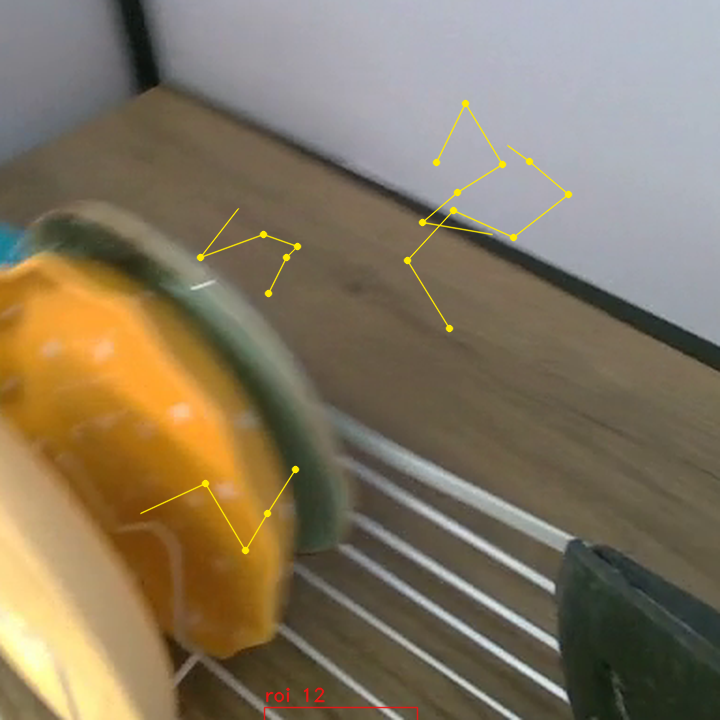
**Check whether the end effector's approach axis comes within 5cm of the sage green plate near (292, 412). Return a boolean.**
false

